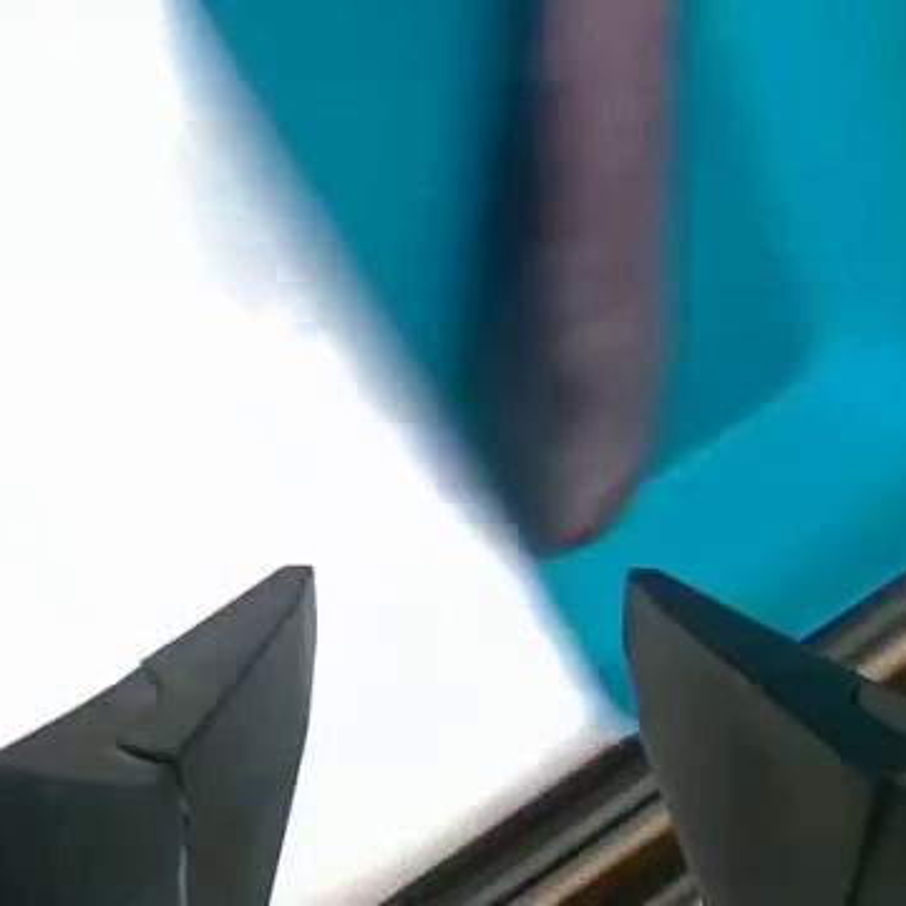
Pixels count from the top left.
Getting the fingertips onto the long purple eggplant at (587, 328) requires moving 3 centimetres right, 2 centimetres up and 8 centimetres forward.
